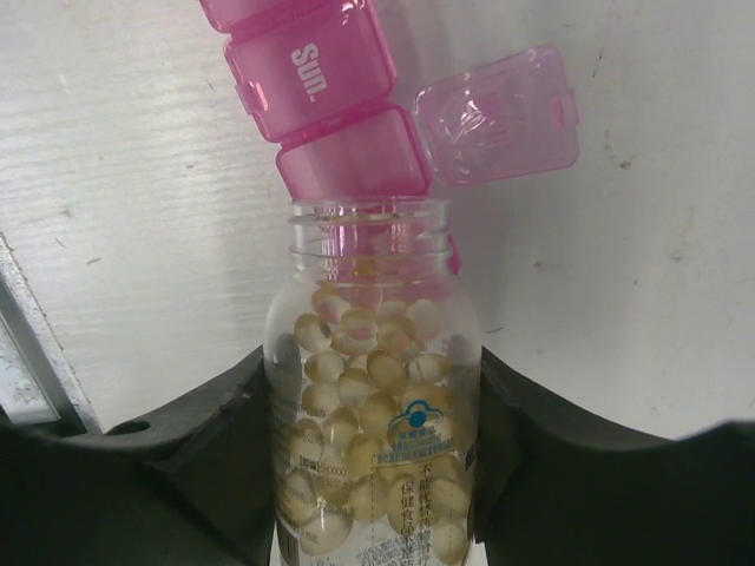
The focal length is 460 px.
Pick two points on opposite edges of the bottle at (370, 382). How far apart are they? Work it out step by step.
Actual size ≈ 4.7 cm
Opposite edges: (269, 382), (479, 382)
Size in pixels = 479 - 269 = 210 px
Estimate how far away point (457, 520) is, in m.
0.100
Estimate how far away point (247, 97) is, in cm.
11.8
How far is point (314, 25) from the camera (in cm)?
11.0
